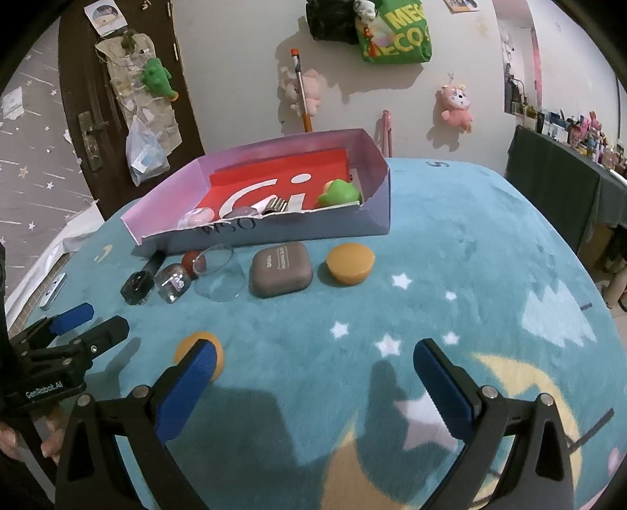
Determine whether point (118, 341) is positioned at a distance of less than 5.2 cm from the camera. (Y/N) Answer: N
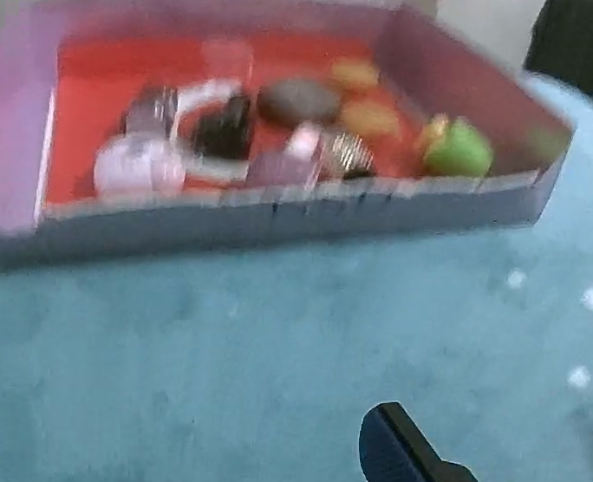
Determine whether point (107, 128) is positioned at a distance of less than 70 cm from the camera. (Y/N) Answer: Y
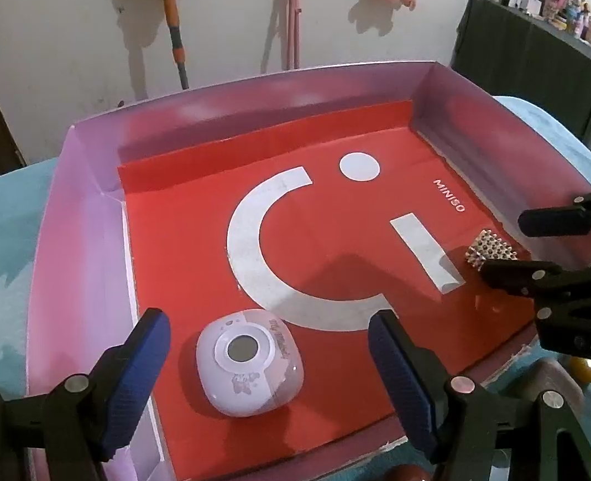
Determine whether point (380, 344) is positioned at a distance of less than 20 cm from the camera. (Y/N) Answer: Y
